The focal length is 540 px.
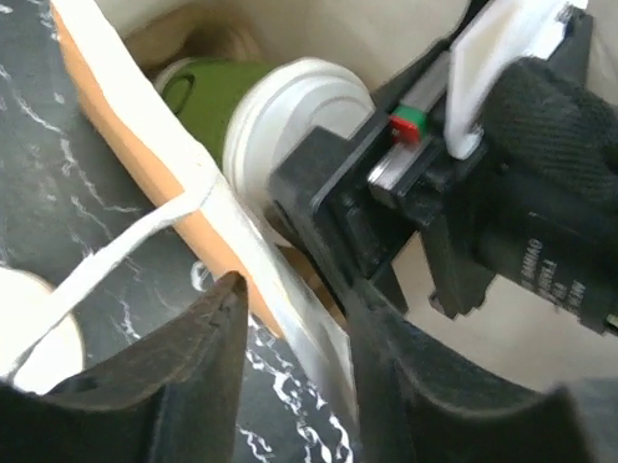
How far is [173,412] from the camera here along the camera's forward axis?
0.06 meters

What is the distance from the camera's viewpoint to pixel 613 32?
18.7cm

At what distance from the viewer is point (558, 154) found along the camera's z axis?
5.12 inches

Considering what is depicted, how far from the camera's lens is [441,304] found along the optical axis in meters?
0.18

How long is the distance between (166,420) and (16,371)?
209 mm

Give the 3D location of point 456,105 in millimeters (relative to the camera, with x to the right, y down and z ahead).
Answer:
(34, -29, 122)

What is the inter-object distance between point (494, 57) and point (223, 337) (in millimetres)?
86

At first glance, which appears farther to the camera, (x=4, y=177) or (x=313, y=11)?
(x=4, y=177)

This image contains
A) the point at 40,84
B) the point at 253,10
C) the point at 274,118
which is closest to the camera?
the point at 274,118

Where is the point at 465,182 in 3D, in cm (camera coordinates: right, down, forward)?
(3.8, -1.2, 13.1)

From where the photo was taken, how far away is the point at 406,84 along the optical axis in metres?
0.13

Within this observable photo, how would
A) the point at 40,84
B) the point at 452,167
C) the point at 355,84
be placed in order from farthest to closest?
the point at 40,84 → the point at 355,84 → the point at 452,167

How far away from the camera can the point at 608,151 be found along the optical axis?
125 mm

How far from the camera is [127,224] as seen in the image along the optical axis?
1.171 feet

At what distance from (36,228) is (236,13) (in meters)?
0.18

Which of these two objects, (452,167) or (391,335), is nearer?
(391,335)

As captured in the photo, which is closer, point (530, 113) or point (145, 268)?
point (530, 113)

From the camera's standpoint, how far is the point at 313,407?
0.41m

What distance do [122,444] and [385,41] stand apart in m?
0.24

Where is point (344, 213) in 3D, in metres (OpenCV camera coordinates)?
(0.009, -0.004, 0.131)

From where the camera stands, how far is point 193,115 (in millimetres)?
261

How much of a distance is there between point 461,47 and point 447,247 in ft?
0.17

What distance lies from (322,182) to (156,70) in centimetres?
22.9
